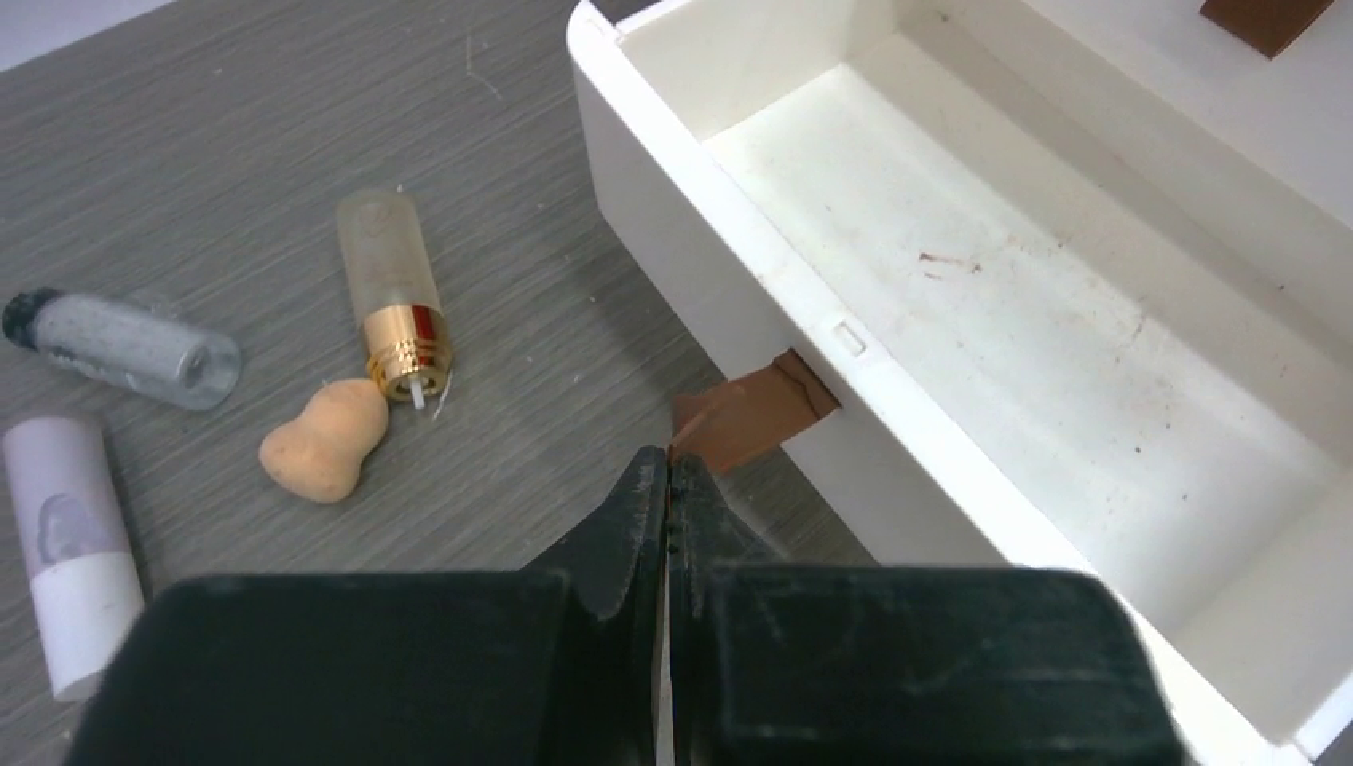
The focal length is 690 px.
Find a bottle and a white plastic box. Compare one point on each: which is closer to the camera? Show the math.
Bottle: pixel (133, 350), depth ≈ 28.6 cm
White plastic box: pixel (997, 198), depth ≈ 25.7 cm
Depths: 25.7 < 28.6
Closer: white plastic box
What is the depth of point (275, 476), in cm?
27.0
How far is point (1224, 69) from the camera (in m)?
0.17
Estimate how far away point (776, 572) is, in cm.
3.4
